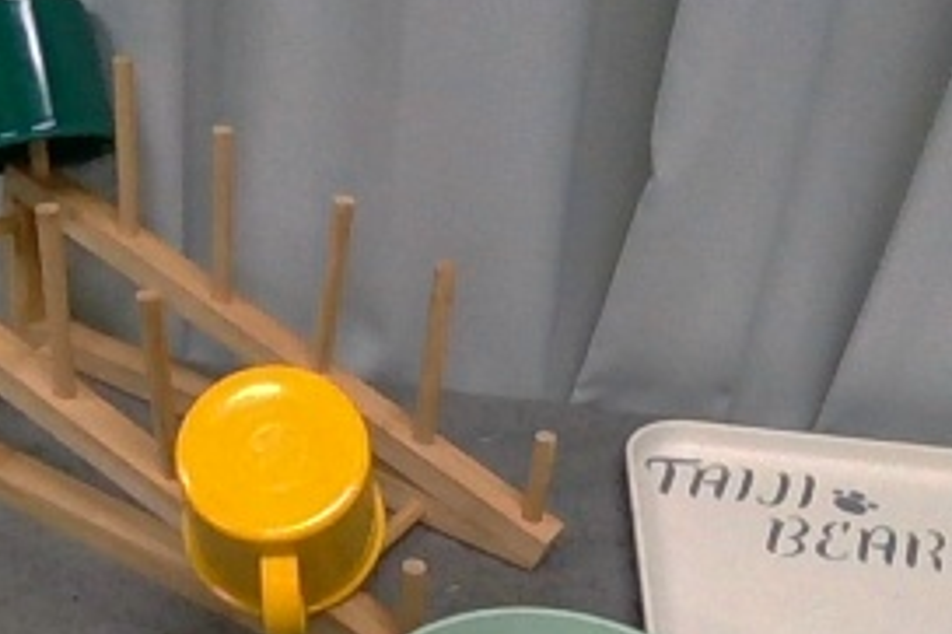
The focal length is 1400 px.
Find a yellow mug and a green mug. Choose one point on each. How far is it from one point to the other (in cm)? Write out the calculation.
Yellow mug: at (274, 450), depth ≈ 47.6 cm
Green mug: at (19, 47), depth ≈ 63.2 cm
Gap in the image plane ≈ 22.7 cm
Depth gap = 63.2 − 47.6 = 15.6 cm
Straight-line distance = √(gap in the image plane² + depth gap²) = √(22.7² + 15.6²) = 27.5 cm
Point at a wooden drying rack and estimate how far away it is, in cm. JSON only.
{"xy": [33, 359], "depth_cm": 57.9}
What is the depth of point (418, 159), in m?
0.65
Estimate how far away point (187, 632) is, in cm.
55.9
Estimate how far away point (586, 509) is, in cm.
65.0
